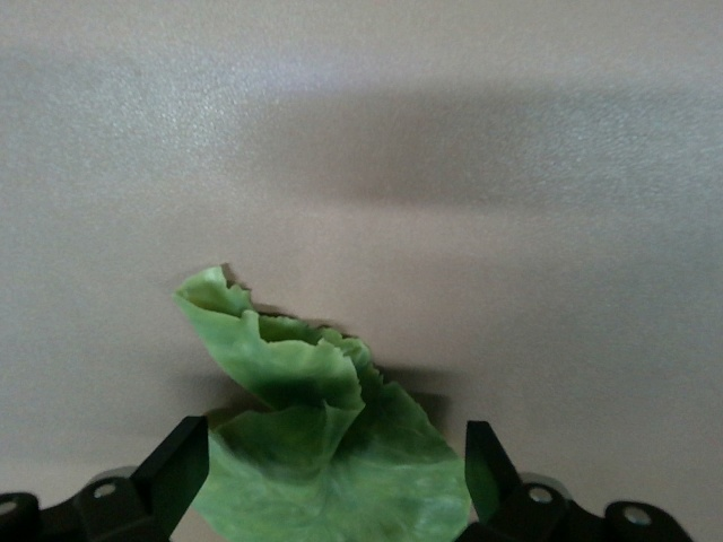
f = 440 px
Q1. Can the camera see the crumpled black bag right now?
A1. No

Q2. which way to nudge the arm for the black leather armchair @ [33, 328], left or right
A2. No black leather armchair visible

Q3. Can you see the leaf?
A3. Yes

